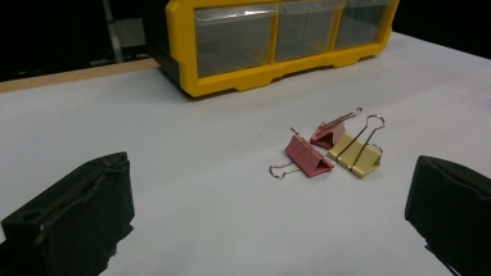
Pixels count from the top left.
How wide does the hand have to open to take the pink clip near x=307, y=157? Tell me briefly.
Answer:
Around 0.9 inches across.
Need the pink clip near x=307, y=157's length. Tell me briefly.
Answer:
About 1.7 inches.
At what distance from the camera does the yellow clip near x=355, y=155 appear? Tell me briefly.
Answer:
The yellow clip near x=355, y=155 sits about 10.3 inches away.
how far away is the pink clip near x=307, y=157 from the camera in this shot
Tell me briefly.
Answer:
Maybe 10.1 inches.
